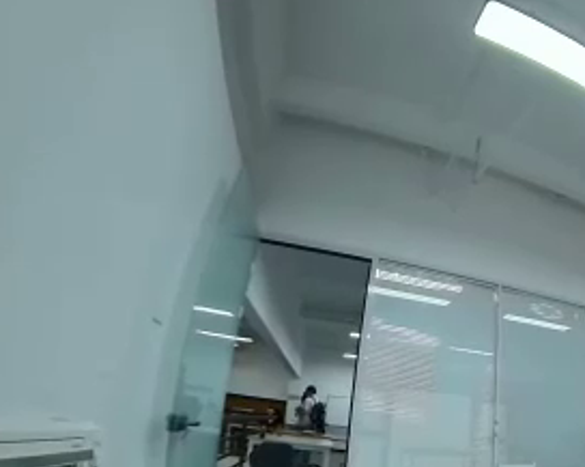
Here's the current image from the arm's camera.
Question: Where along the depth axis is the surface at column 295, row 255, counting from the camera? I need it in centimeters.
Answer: Roughly 316.8 cm

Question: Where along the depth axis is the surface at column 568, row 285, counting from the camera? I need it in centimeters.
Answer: Roughly 232.7 cm

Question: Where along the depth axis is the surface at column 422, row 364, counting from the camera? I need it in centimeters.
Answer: Roughly 213.3 cm

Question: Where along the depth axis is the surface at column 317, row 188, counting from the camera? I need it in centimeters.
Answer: Roughly 293.6 cm

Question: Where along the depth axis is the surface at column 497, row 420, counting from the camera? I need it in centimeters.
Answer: Roughly 182.9 cm

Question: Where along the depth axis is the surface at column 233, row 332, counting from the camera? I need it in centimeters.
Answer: Roughly 227.3 cm

